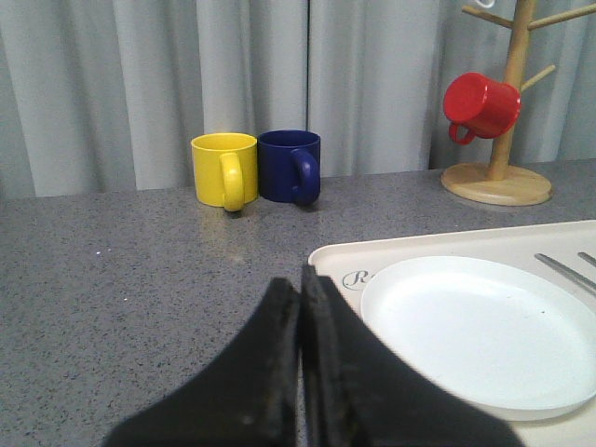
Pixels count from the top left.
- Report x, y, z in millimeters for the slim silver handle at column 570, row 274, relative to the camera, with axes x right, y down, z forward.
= (267, 70, 454)
